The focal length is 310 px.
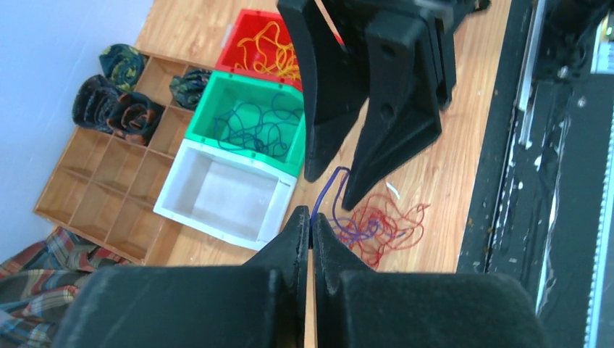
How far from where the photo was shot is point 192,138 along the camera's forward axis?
1.574 ft

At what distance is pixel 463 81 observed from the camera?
0.493 metres

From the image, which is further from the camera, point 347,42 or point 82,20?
point 82,20

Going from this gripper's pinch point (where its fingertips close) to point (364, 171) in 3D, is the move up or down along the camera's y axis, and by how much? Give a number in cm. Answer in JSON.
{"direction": "up", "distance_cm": 2.2}

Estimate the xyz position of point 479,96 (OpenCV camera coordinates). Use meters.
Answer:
(0.259, -0.126, 0.482)

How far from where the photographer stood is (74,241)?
22.01 inches

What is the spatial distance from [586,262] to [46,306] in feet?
2.578

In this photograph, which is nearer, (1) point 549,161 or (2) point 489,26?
(1) point 549,161

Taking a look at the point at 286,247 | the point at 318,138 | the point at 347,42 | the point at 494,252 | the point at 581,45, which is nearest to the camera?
the point at 286,247

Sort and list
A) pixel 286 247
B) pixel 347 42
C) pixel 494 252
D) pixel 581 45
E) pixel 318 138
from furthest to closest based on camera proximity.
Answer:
1. pixel 581 45
2. pixel 494 252
3. pixel 318 138
4. pixel 347 42
5. pixel 286 247

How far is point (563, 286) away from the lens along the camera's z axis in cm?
39.6

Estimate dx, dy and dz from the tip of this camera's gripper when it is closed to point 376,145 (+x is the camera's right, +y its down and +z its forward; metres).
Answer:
(0.036, -0.036, 0.023)

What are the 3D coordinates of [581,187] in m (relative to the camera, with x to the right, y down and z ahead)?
(0.365, 0.014, 0.418)

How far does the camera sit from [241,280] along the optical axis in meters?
0.034

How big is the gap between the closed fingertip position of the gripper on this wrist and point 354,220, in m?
0.336

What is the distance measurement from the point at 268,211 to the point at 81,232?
328 mm

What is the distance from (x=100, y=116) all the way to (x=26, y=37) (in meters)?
0.151

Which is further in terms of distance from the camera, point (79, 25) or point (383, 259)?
point (79, 25)

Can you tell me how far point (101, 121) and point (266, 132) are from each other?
0.318 meters

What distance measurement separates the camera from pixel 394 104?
150mm

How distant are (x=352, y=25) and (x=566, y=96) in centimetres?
45.8

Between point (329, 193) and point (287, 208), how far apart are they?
0.072 meters

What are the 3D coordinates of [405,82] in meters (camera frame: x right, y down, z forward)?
(0.041, -0.042, 0.138)

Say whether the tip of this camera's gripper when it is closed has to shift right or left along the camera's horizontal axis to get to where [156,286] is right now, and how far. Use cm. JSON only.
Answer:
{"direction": "left", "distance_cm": 1.6}

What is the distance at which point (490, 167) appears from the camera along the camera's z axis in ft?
1.494

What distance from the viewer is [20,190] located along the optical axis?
52.9 centimetres

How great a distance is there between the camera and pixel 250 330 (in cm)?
3.1
